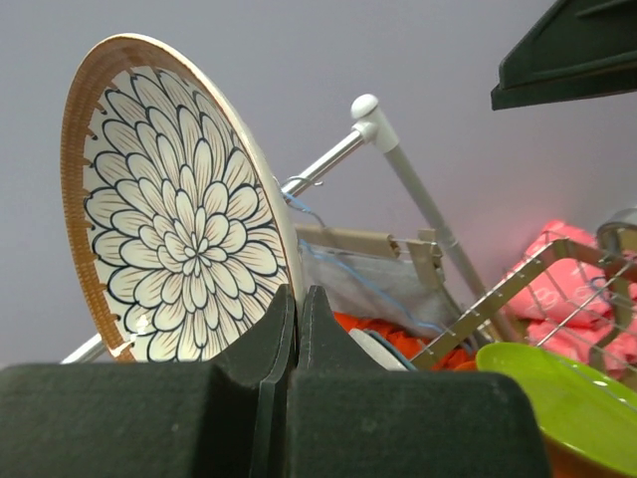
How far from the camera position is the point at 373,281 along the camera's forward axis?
44.1 cm

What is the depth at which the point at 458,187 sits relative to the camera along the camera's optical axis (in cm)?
71.9

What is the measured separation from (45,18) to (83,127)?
1.271ft

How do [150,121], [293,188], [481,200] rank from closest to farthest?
[150,121] → [293,188] → [481,200]

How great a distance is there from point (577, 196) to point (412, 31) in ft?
1.640

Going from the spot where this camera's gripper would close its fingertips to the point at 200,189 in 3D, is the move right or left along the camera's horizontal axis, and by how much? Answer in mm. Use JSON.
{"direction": "left", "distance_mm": 52}

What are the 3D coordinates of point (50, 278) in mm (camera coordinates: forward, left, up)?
(586, 412, -52)

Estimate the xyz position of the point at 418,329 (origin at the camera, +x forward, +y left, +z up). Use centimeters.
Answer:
(45.4, -11.3, -9.9)

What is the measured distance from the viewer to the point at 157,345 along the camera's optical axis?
226mm

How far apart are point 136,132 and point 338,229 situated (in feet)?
0.853

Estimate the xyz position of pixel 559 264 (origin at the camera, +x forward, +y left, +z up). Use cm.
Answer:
(72.2, -44.6, -3.8)

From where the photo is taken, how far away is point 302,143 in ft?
2.017

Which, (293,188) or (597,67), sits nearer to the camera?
(597,67)

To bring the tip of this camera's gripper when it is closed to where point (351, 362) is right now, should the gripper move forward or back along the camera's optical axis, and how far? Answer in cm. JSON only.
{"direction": "back", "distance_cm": 11.5}

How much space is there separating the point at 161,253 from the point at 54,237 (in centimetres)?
45.5

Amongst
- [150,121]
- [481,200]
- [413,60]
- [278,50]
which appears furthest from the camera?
[481,200]

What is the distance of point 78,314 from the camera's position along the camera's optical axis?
620 millimetres

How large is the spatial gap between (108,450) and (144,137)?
196 mm

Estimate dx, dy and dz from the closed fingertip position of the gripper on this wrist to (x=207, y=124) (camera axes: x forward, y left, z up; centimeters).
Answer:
(1.7, 4.2, 7.0)

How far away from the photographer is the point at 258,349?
0.281ft

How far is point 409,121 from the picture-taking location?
2.120ft

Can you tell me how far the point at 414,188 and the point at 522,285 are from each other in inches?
6.23

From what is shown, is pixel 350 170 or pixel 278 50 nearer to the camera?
pixel 278 50

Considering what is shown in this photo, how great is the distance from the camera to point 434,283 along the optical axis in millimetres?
364

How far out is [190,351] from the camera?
21.4cm

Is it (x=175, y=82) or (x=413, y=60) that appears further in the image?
(x=413, y=60)

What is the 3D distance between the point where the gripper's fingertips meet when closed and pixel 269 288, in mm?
27
